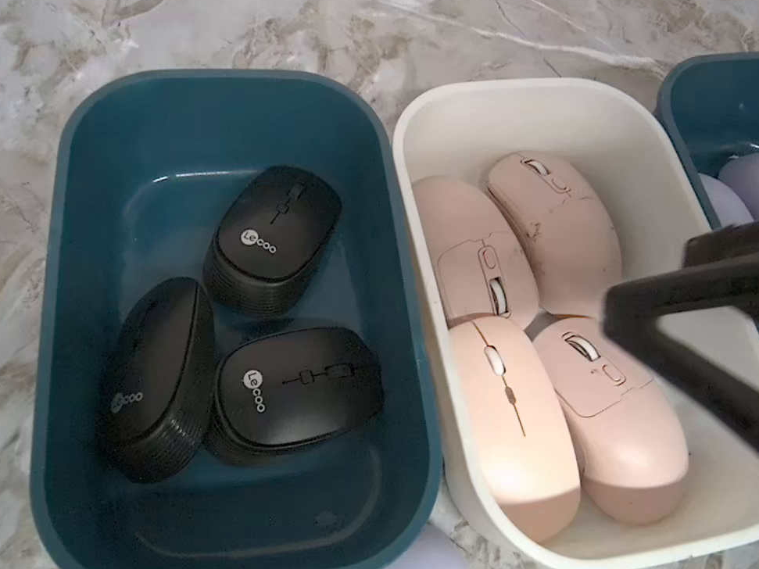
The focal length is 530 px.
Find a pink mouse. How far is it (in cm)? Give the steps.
Location: (618, 412)
Opposite edges: (571, 433), (666, 399)
Apparent span = √((666 − 571)² + (433 − 399)²) = 101 px
Actual span ≈ 5.3 cm
Depth = focal length × actual span / apparent span = 530 × 5.3 / 101 = 27.8 cm
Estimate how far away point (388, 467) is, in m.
0.270
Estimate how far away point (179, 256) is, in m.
0.307
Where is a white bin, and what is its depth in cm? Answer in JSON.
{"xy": [472, 122], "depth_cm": 31.6}
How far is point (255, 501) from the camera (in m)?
0.267
